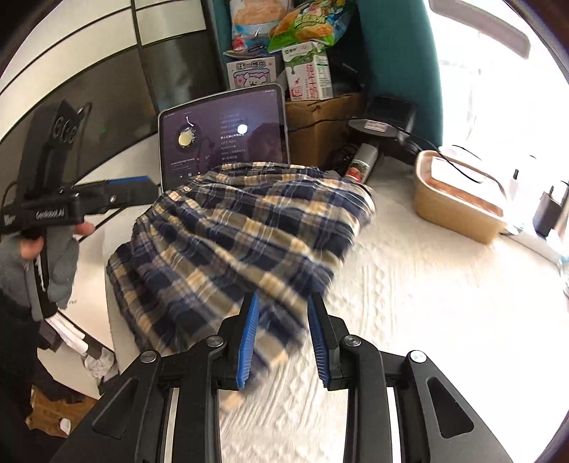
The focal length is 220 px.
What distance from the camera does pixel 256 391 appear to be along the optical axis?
152 mm

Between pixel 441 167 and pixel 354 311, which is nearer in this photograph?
pixel 354 311

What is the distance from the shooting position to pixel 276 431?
126 mm

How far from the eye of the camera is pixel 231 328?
86 mm

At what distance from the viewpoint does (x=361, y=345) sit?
0.07 meters

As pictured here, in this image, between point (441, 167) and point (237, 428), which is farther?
point (441, 167)

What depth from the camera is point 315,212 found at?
0.18 metres

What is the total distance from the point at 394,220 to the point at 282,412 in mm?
264

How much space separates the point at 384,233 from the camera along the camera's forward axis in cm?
25.8

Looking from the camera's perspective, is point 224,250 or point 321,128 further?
point 321,128

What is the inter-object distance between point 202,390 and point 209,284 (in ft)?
0.38

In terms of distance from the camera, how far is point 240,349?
0.07 m

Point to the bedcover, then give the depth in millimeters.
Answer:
(426, 303), 182 millimeters

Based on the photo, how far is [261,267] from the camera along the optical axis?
168 millimetres

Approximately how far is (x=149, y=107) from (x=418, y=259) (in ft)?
1.93

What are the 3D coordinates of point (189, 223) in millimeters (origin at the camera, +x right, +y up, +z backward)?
(-96, 21, -210)

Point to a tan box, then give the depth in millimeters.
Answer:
(458, 199), 196 millimeters

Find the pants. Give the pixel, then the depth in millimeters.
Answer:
[227, 234], 190 millimeters

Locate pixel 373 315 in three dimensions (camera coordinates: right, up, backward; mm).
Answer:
(86, -67, -187)

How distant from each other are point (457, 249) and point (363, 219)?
16.2cm
